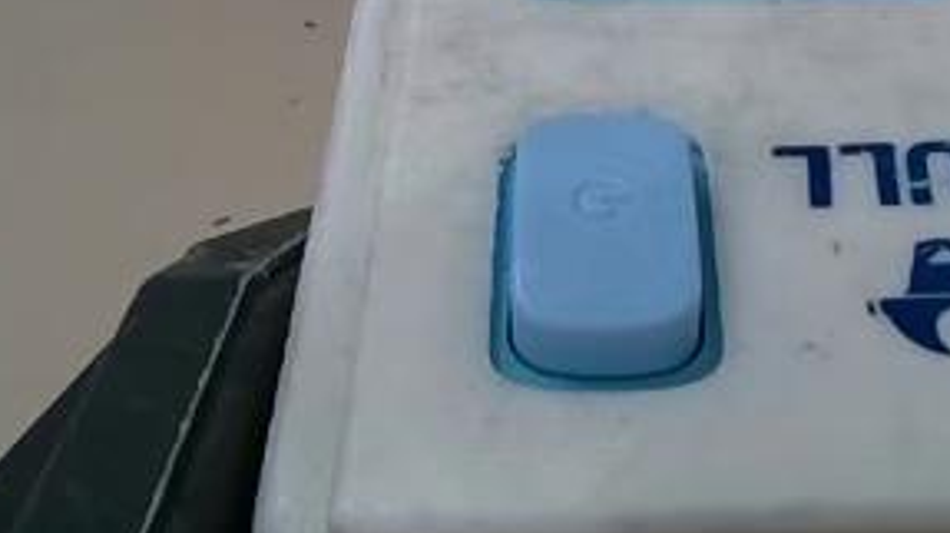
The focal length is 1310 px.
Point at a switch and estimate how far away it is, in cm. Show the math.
Location: (600, 259)
Endpoints: (508, 246), (700, 246)
Size in the image = 700 − 508 = 192 px
True size ≈ 1.0 cm
Depth = focal length × true size / size in the image = 1310 × 1.0 / 192 = 6.8 cm
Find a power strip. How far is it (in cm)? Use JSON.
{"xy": [776, 382], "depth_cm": 6.6}
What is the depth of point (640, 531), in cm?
6.1
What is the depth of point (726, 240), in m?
0.073
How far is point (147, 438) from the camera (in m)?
0.064
